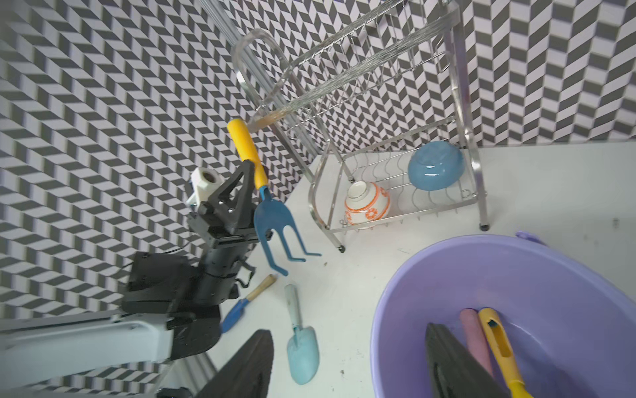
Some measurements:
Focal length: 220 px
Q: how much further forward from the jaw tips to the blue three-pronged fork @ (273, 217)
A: 7.8 inches
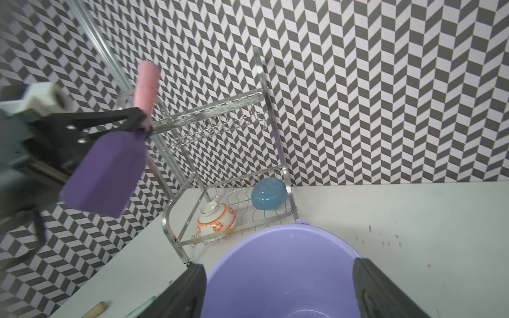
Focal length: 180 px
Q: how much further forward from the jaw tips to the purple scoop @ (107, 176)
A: 3.6 inches
